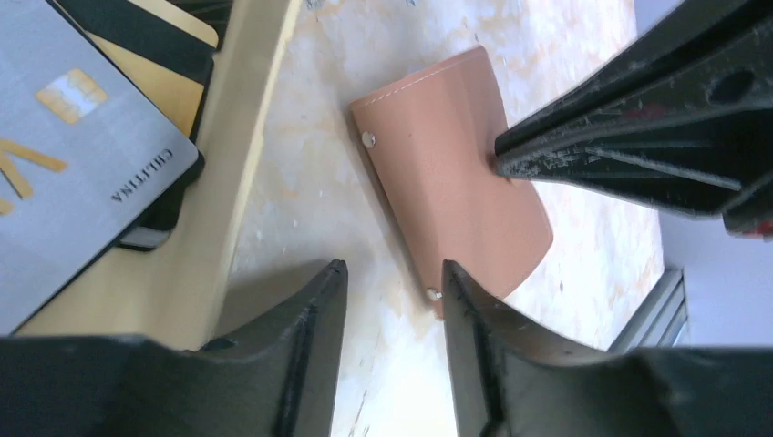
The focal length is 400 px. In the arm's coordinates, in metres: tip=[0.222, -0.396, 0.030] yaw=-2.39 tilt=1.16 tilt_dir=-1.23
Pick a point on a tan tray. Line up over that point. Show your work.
Tan tray: at (151, 293)
Where the gripper would land: (362, 269)
Offset right in the picture ≈ -0.079 m
Offset up in the picture ≈ -0.007 m
Picture right, in the arm's axes = (cos(yaw), sin(yaw)) = (cos(-2.39), sin(-2.39)) = (-0.731, -0.683)
Picture up, in the arm's axes = (-sin(yaw), cos(yaw)) = (0.683, -0.731)
Move = offset right × picture right + offset up × picture up = -0.079 × (-0.731, -0.683) + (-0.007) × (0.683, -0.731) = (0.053, 0.059) m
Goal = tip + move = (0.222, -0.396) + (0.053, 0.059) = (0.275, -0.337) m
Length of the move = √(0.053² + 0.059²) = 0.079 m
Lined up to begin with (within 0.02 m)? 0.079 ≥ 0.02, so no
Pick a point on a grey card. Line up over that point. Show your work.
Grey card: at (95, 152)
Where the gripper would land: (362, 269)
Offset right in the picture ≈ -0.094 m
Offset up in the picture ≈ 0.026 m
Picture right, in the arm's axes = (cos(yaw), sin(yaw)) = (cos(-2.39), sin(-2.39)) = (-0.731, -0.683)
Picture up, in the arm's axes = (-sin(yaw), cos(yaw)) = (0.683, -0.731)
Move = offset right × picture right + offset up × picture up = -0.094 × (-0.731, -0.683) + 0.026 × (0.683, -0.731) = (0.086, 0.045) m
Goal = tip + move = (0.222, -0.396) + (0.086, 0.045) = (0.308, -0.351) m
Length of the move = √(0.086² + 0.045²) = 0.097 m
Lined up to begin with (within 0.02 m)? 0.097 ≥ 0.02, so no
